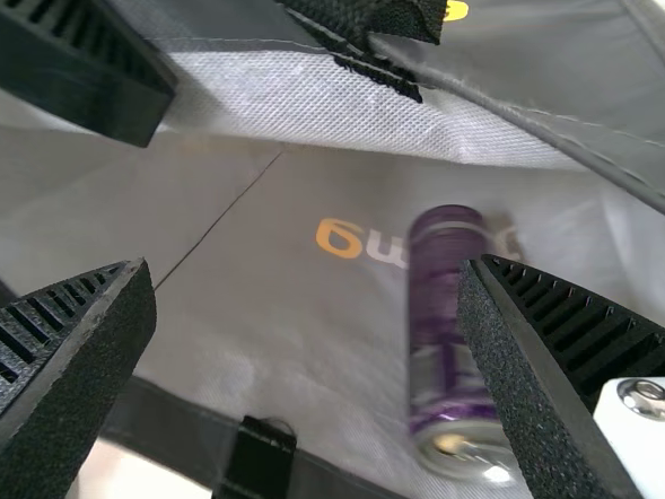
Quick one: depth of the can at (434, 311)?
A) 0.41 metres
B) 0.25 metres
B

In this picture, how far from the camera is point (444, 110)?
A) 0.13 metres
B) 0.26 metres
A

Give me the depth of point (445, 73).
A) 0.25 metres
B) 0.12 metres
B

Which has the larger distance to the camera, point (73, 0) or point (101, 403)?
A) point (73, 0)
B) point (101, 403)
A

Tell me the distance between point (444, 110) and the can at (434, 311).
A) 0.21 metres
B) 0.45 metres
C) 0.14 metres
D) 0.31 metres
C

Tell me the distance from the viewpoint to point (244, 209).
A) 0.08 metres
B) 0.34 metres
C) 0.71 metres
D) 0.17 metres
B

how far is point (101, 403) from point (73, 0) in real life
A) 0.11 metres
B) 0.06 metres
C) 0.03 metres
D) 0.19 metres
A

